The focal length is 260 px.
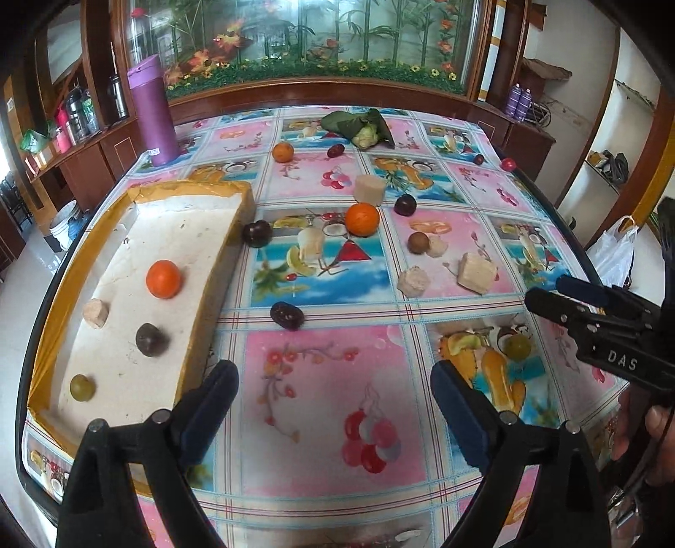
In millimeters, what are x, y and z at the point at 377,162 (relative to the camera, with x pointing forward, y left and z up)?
(358, -68, 196)

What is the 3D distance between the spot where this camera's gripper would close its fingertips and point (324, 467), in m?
0.081

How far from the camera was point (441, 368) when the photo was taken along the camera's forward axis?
0.096 meters

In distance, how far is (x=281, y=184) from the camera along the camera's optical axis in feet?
1.015

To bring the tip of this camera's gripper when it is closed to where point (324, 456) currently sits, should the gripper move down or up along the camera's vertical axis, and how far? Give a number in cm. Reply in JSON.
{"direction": "down", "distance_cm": 7.4}

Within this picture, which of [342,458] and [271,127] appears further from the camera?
[271,127]

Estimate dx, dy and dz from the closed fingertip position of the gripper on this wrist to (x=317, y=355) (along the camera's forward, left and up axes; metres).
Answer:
(0.057, 0.012, -0.013)

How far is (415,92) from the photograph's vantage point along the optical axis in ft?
3.088

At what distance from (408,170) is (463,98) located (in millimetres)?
1157

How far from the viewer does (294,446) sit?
0.486ft

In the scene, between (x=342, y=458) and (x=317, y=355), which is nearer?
(x=342, y=458)

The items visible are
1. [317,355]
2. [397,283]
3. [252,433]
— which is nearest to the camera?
[252,433]

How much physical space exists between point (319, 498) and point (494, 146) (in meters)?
0.683

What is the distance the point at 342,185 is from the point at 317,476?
1.015 feet

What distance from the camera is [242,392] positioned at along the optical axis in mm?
167

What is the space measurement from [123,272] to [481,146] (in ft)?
2.197

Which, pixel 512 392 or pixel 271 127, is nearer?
pixel 512 392

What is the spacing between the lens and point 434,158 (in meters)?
0.387

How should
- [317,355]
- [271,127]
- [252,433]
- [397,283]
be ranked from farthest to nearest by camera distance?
[271,127] > [397,283] > [317,355] > [252,433]

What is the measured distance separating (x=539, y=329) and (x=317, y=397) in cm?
23.0

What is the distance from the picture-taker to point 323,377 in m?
0.177

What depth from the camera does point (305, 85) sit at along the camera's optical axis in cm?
90.8

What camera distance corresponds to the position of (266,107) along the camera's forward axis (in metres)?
0.981

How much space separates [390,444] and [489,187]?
406 millimetres

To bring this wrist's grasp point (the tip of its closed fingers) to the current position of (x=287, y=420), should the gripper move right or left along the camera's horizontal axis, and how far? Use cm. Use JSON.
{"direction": "left", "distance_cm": 3.1}

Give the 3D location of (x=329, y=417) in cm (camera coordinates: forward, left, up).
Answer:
(16.1, 0.3, -8.6)

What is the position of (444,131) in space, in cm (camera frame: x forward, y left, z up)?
(43.9, -23.7, 33.9)
